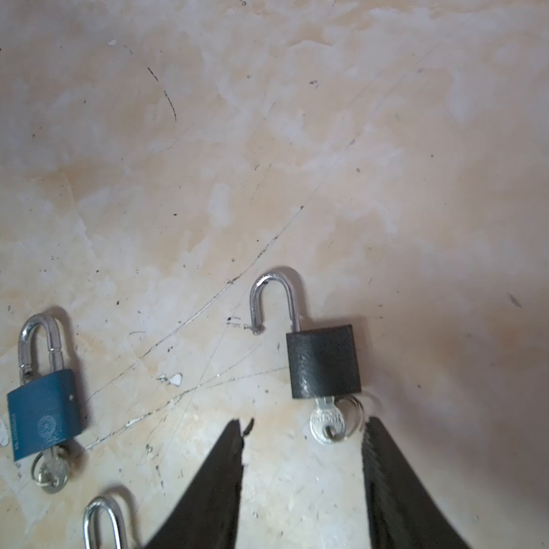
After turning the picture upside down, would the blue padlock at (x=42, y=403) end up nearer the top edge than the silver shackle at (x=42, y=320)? yes
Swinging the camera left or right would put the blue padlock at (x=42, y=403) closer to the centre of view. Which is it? left
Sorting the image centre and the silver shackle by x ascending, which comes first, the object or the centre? the object
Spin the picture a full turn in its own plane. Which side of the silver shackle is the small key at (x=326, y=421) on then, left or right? right
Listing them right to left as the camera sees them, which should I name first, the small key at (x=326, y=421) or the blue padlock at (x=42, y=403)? the small key
